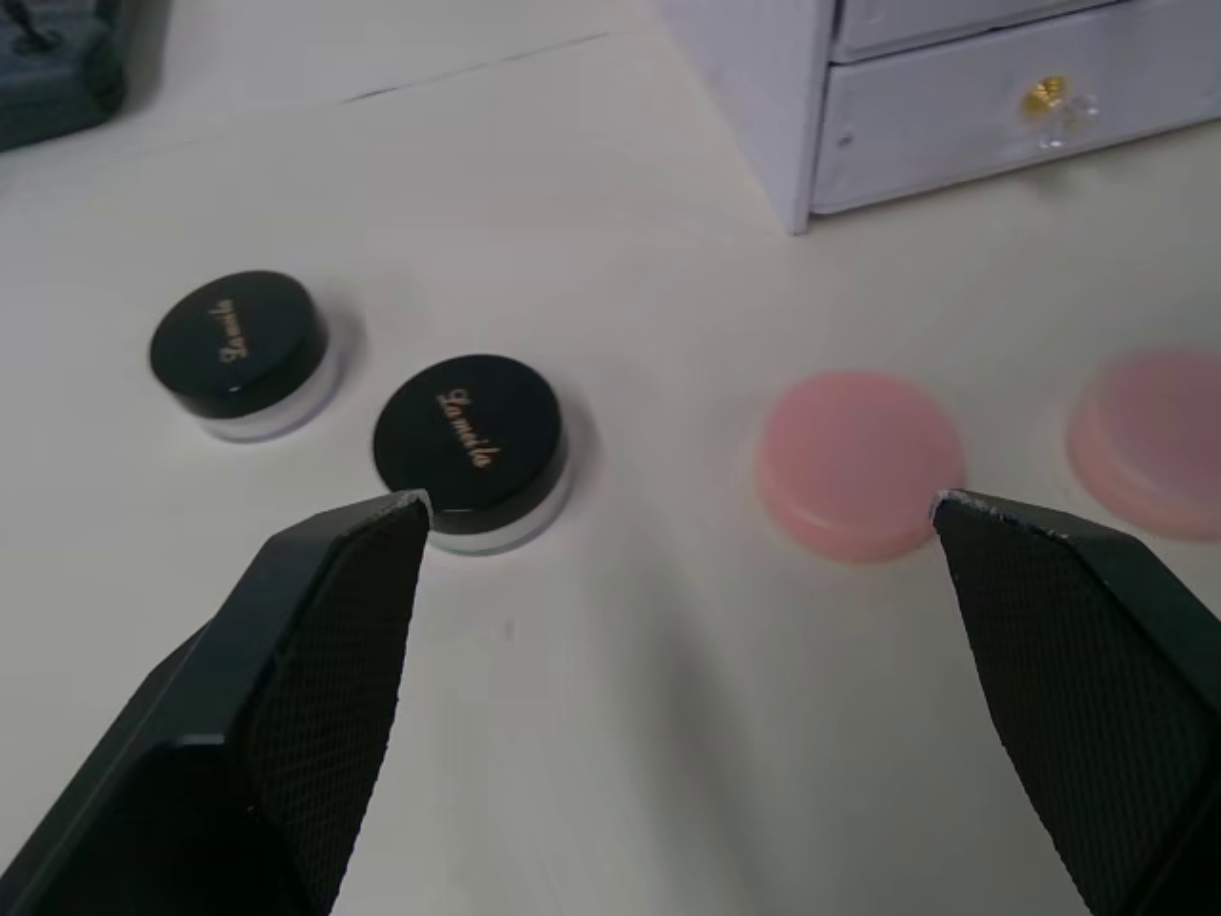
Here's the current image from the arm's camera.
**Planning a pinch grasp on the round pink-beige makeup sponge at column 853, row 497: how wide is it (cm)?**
5.3 cm

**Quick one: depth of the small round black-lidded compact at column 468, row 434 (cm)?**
19.8 cm

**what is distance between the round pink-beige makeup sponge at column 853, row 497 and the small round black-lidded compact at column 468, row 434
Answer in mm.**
101 mm

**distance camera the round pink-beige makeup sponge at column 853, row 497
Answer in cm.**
19.2 cm

